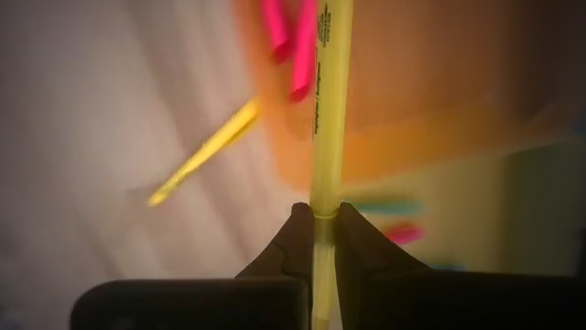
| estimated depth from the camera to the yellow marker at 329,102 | 8.8 cm. |
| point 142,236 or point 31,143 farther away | Point 142,236. |
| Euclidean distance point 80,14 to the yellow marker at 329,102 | 21.4 cm. |
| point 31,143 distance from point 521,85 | 38.8 cm. |
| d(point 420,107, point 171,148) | 20.7 cm. |
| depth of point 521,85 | 22.1 cm. |
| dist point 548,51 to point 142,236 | 36.3 cm. |
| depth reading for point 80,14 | 20.4 cm. |
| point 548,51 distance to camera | 20.9 cm. |
